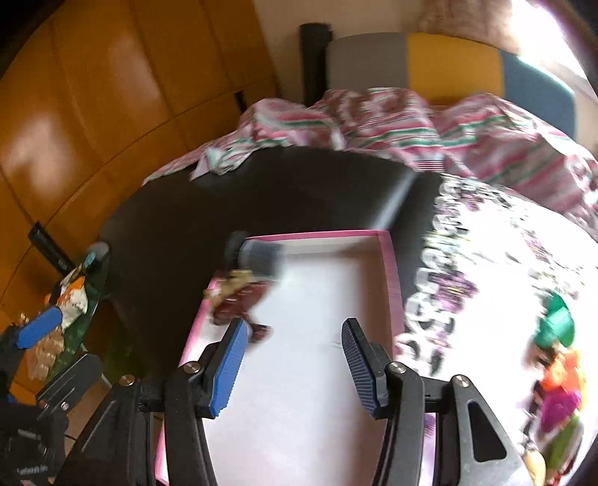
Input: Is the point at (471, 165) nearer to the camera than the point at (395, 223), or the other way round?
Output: Looks like the point at (395, 223).
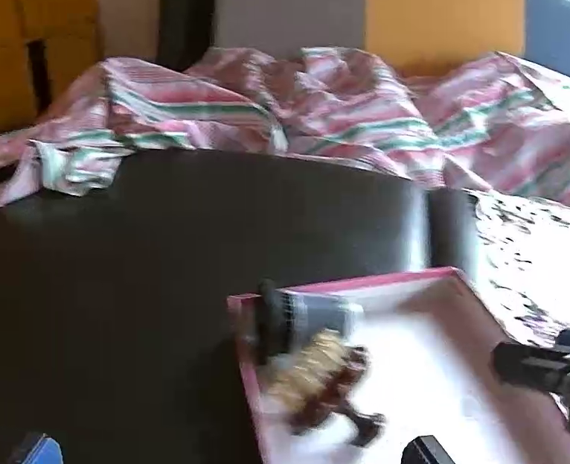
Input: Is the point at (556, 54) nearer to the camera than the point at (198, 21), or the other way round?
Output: Looks like the point at (556, 54).
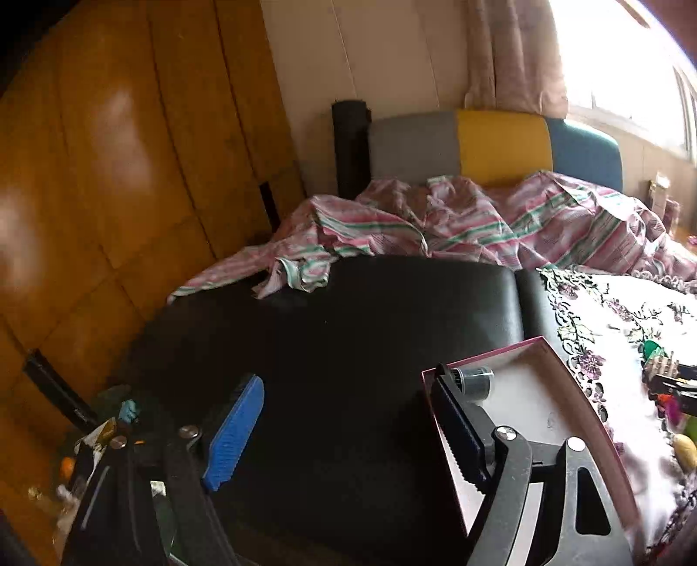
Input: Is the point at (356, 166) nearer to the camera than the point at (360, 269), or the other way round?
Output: Looks like the point at (360, 269).
